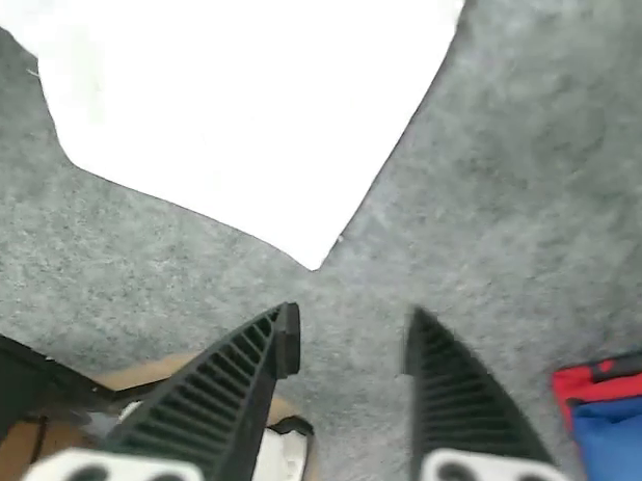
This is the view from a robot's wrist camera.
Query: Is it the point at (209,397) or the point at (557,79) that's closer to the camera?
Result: point at (209,397)
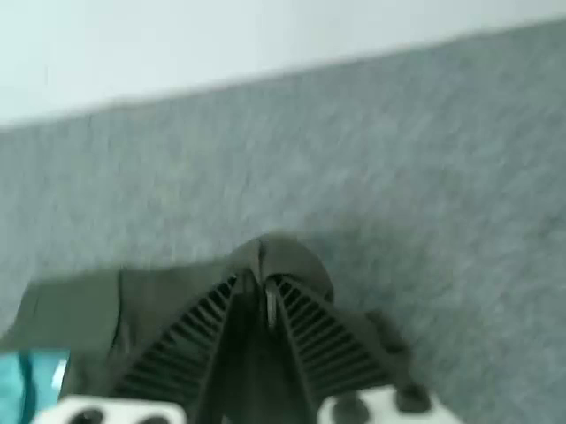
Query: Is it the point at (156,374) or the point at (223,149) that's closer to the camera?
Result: point at (156,374)
